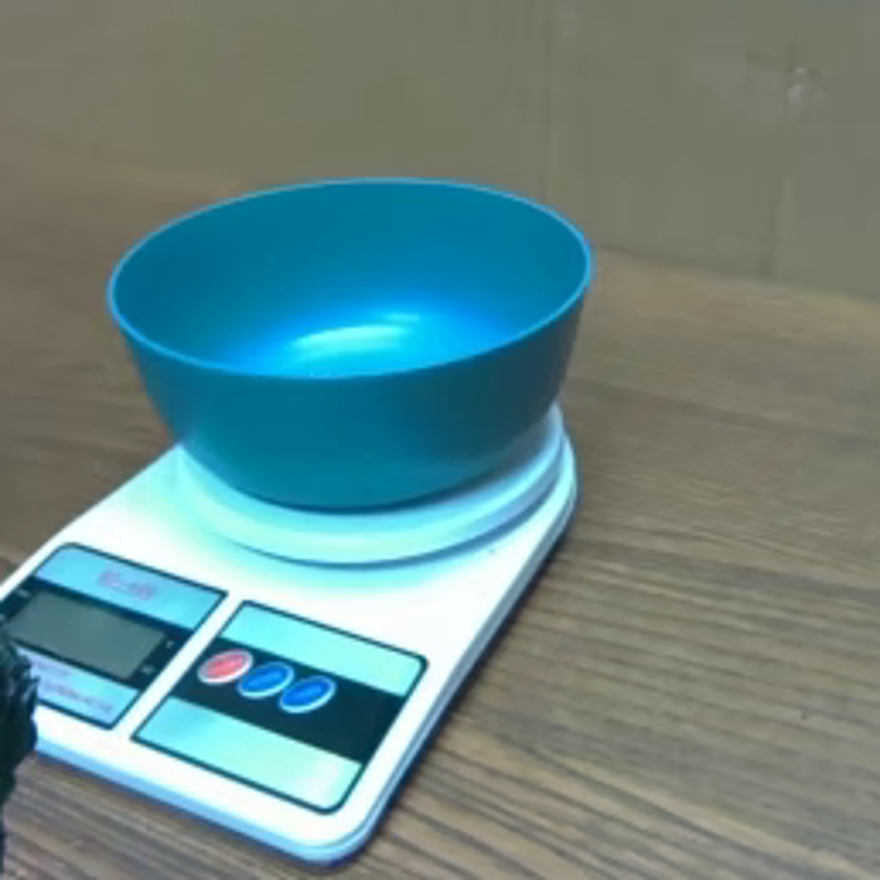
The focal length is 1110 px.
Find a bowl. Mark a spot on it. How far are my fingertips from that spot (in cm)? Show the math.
Where the fingertips would meet: pixel (572, 702), depth ≈ 9.5 cm
Bowl: pixel (346, 312), depth ≈ 47.3 cm
Forward = object depth - fingertip depth = 47.3 - 9.5 = 37.8 cm
Right of the fingertips ≈ -9.7 cm
Down from the fingertips ≈ -2.8 cm
Distance = sqrt(forward^2 + right^2 + down^2) = sqrt(37.8^2 + (-9.7)^2 + (-2.8)^2) = 39.1 cm
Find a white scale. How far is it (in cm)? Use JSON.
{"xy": [254, 636], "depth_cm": 34.1}
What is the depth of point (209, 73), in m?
0.76
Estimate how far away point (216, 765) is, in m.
0.30
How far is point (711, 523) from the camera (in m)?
0.43
